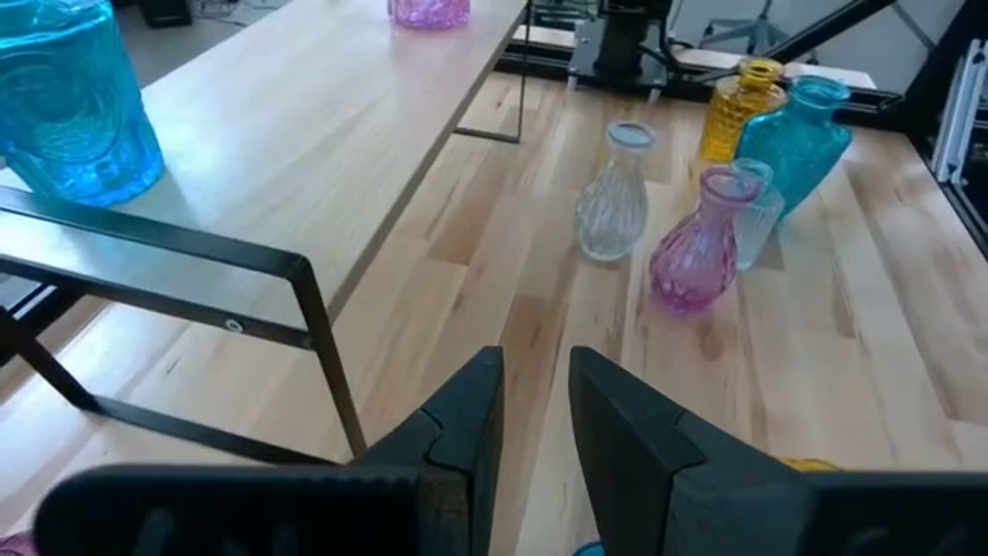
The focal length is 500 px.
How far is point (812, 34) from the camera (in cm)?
56.9
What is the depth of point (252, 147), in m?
0.27
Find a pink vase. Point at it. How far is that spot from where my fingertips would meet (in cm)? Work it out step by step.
Where the fingertips would meet: at (543, 369), depth ≈ 11.0 cm
Pink vase: at (695, 257), depth ≈ 35.9 cm
Ahead = object depth - fingertip depth = 35.9 - 11.0 = 24.9 cm
Right of the fingertips ≈ 13.3 cm
Down from the fingertips ≈ -3.7 cm
Total distance = sqrt(ahead^2 + right^2 + down^2) = sqrt(24.9^2 + 13.3^2 + (-3.7)^2) = 28.5 cm
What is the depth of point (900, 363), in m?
0.37
